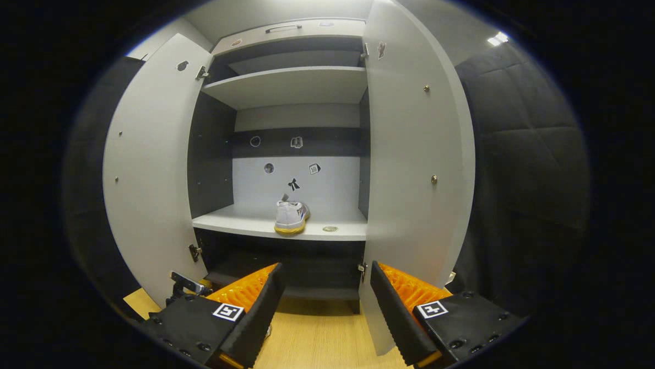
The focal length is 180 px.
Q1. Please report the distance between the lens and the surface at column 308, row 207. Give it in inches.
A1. roughly 23.1 inches

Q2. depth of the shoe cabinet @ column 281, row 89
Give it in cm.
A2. roughly 42.5 centimetres

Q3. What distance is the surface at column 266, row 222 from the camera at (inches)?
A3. roughly 16.6 inches

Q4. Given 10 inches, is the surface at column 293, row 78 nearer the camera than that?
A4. no

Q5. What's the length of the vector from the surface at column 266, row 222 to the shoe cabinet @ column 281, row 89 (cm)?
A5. roughly 42.1 centimetres

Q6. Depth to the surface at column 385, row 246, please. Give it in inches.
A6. roughly 9.4 inches

